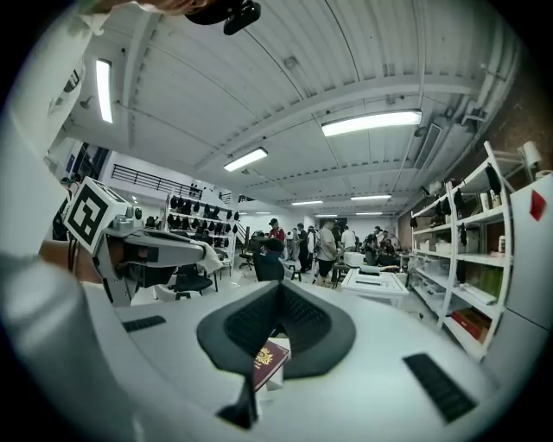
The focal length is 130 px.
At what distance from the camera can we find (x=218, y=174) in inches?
152.33

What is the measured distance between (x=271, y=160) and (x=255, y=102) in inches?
60.50

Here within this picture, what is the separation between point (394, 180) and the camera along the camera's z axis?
2.945 m

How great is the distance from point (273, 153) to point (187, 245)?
9.480ft

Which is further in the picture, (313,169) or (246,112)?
(313,169)

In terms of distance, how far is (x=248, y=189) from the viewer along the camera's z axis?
4.720m

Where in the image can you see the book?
[266, 363]

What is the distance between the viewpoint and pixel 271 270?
104.6cm

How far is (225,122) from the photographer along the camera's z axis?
1769 mm

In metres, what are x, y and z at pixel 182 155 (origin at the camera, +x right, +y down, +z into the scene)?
(-2.511, -1.583, 2.669)

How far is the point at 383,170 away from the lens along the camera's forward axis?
232.5 cm

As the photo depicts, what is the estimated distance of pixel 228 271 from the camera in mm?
3532

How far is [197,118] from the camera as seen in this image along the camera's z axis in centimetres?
161.7

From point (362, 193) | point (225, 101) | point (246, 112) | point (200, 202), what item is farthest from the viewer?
point (362, 193)

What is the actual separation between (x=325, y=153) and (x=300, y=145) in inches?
22.42

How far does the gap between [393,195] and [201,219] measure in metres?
5.924

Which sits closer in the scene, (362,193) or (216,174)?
(216,174)

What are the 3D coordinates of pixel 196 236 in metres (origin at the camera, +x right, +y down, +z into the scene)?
(-1.872, 0.406, 2.571)
